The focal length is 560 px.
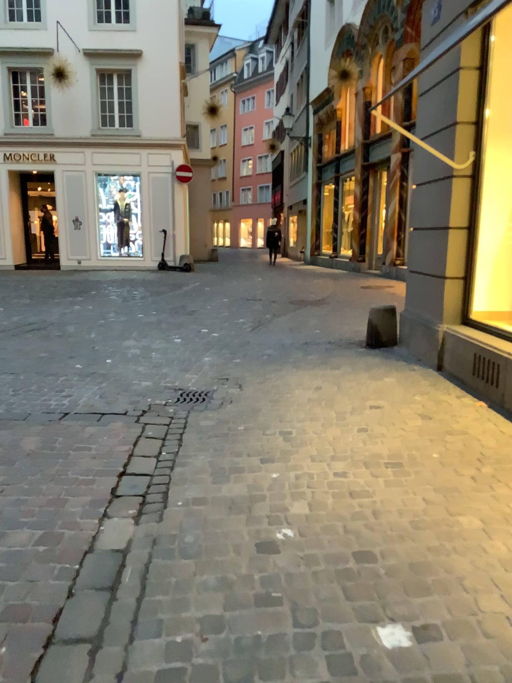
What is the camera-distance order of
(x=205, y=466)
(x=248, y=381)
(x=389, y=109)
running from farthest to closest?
(x=248, y=381) > (x=389, y=109) > (x=205, y=466)

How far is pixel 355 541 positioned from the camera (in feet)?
7.33

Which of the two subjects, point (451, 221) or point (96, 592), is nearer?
point (96, 592)

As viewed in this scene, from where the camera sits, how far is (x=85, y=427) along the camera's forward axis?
11.6 ft

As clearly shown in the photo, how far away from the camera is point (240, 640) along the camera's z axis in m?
1.72

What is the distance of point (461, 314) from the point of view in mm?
4668

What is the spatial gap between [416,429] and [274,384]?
136 cm

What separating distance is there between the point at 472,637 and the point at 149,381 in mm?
3287

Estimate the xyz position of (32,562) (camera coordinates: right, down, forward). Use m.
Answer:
(-0.84, 0.87, 2.12)

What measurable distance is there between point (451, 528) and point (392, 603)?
56 centimetres

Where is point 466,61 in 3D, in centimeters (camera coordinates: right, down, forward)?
(167, -215, 443)

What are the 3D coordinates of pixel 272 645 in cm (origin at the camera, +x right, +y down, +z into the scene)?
(5, 95, 170)

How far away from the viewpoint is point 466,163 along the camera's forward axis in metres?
4.48

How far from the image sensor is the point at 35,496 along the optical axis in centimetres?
264

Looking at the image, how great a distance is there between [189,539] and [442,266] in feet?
11.1

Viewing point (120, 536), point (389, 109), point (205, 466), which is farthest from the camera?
point (389, 109)

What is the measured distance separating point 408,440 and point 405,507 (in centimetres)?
82

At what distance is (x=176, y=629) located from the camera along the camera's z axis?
5.84ft

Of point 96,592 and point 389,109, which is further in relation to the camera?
point 389,109

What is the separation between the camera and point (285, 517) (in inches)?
96.6

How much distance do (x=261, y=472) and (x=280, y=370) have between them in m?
1.97

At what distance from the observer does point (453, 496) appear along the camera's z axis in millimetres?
2562
